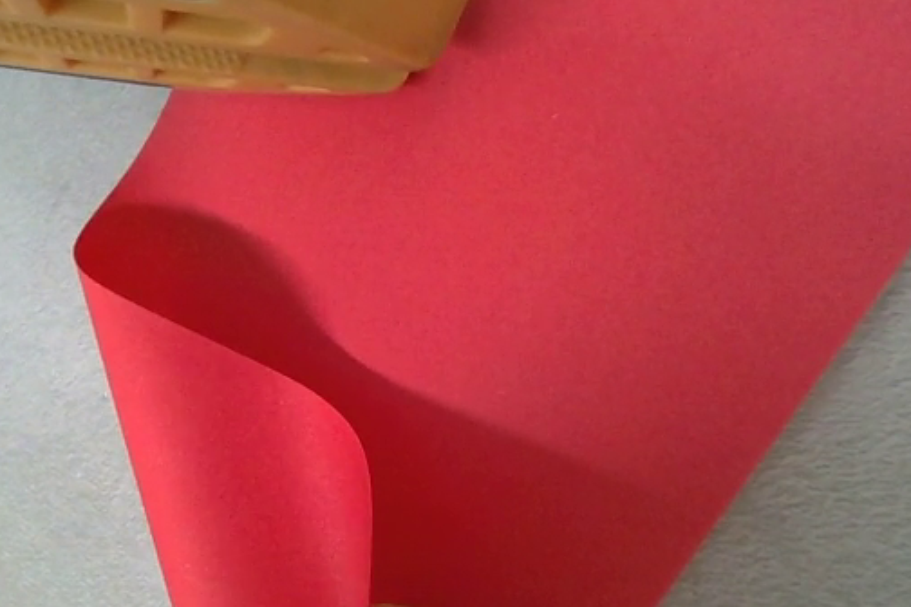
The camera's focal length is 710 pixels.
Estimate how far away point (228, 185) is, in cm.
11.2
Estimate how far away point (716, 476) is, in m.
0.081
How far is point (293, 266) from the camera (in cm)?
10.8
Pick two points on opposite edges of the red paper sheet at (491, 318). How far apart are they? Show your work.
Actual size ~ 11.1 cm
Opposite edges: (94, 318), (857, 318)
Size in pixels = 857 - 94 = 763 px
